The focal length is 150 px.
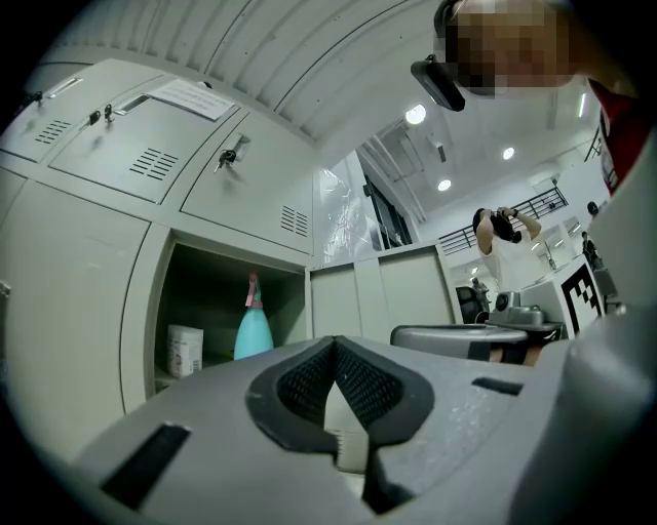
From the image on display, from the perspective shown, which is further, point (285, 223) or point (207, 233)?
point (285, 223)

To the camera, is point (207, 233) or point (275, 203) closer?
point (207, 233)

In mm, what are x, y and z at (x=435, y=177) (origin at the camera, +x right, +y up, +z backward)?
(3437, 2728, -4136)

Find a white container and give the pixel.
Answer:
(184,351)

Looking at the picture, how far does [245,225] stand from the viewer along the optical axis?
24.7 centimetres

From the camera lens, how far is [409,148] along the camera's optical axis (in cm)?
341.6

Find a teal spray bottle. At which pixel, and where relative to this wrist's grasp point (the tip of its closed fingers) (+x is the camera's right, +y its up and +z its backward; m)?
(253, 327), offset (-0.163, -0.080, -0.168)

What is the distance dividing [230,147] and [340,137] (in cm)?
121.2

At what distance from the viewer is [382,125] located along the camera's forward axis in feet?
3.289

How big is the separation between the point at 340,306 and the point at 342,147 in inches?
56.41

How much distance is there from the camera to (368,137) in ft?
3.660

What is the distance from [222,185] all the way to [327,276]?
267 millimetres

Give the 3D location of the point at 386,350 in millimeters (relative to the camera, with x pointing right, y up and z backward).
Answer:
(32, -51, -79)

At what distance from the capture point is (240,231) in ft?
0.781

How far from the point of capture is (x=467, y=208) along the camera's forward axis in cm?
437.5

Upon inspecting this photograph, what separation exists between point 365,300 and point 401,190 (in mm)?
5276

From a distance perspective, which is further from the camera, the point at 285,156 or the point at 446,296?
the point at 285,156

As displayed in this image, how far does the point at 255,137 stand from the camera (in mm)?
322

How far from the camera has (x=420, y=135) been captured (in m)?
3.053
